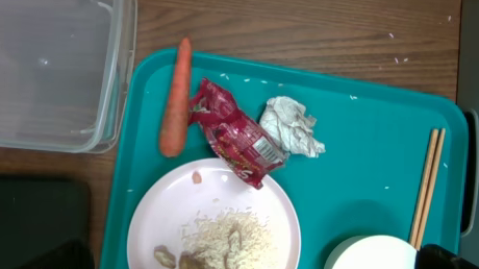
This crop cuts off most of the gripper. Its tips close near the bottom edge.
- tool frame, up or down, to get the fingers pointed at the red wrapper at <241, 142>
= down
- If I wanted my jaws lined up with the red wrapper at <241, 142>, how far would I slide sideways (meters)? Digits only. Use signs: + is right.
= -0.015
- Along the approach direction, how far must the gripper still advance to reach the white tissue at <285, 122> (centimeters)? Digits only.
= 26.3
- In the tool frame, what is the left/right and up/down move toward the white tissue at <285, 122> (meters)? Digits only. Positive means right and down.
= 0.034, 0.074
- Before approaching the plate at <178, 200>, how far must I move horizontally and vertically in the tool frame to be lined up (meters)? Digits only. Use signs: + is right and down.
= -0.084, 0.155
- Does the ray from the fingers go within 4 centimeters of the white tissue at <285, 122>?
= No
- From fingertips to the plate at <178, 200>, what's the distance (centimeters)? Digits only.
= 29.4
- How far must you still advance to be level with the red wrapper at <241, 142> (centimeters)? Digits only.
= 26.2
